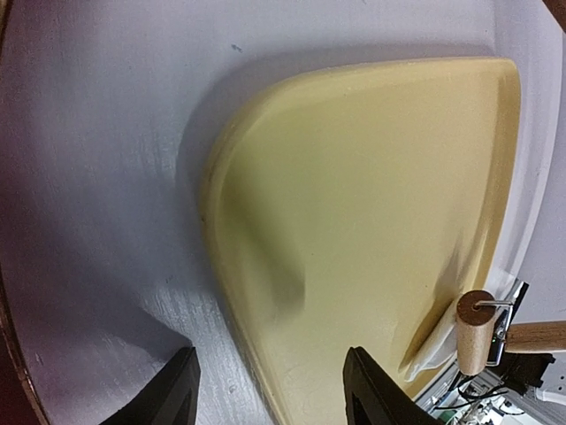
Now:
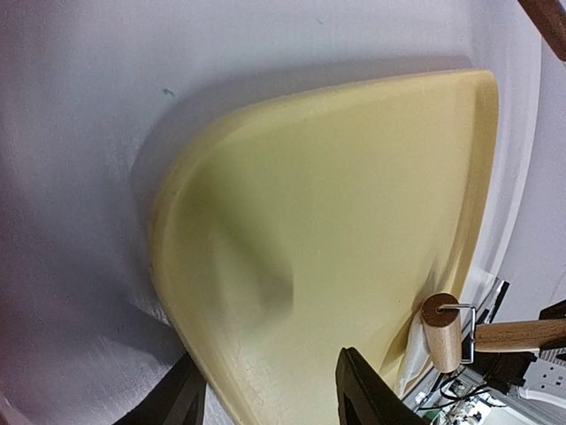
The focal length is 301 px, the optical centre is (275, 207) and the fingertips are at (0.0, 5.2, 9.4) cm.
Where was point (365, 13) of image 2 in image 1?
out of view
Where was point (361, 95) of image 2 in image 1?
[397, 72]
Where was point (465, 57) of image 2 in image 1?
[489, 46]
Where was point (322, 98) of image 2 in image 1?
[360, 74]
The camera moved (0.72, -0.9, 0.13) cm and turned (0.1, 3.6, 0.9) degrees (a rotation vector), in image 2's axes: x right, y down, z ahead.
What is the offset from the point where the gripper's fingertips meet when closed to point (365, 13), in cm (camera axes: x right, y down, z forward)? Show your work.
Same point in image 1: out of view, so can't triangulate
Estimated depth ≈ 8.7 cm
Right of the camera ≈ 3.2 cm
Down from the camera ≈ -6.7 cm
From the fingertips = (right, down, depth) − fingertips = (3.2, -6.7, 8.7) − (0.0, 5.2, 9.4) = (3.2, -11.9, -0.7) cm
If I closed now, would that point be between the fingertips? no
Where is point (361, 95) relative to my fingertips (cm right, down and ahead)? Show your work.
Same point in image 1: (397, 72)
Lens distortion: too large to triangulate
Estimated depth ≈ 9.6 cm
Right of the camera ≈ 2.9 cm
Down from the camera ≈ -3.8 cm
From the fingertips = (right, down, depth) − fingertips = (2.9, -3.8, 9.6) − (0.0, 5.2, 9.4) = (2.9, -9.0, 0.2) cm
If I closed now, would that point be between the fingertips? no
